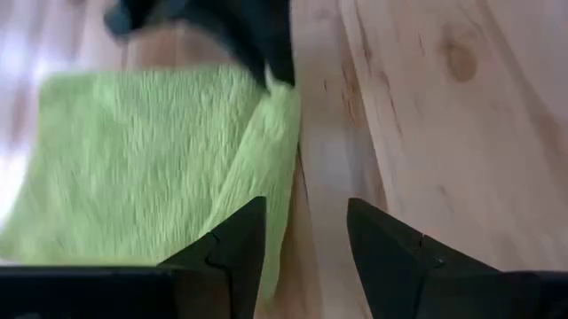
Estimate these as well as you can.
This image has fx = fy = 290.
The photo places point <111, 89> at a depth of 8.1 inches.
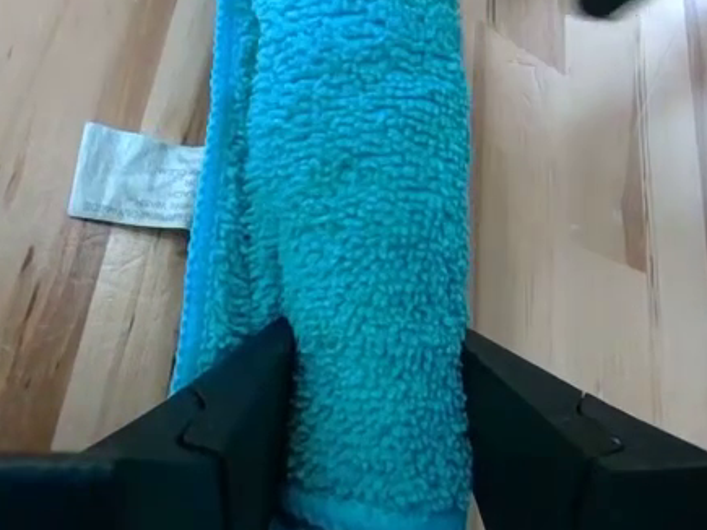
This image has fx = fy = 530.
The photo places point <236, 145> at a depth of 4.3 inches.
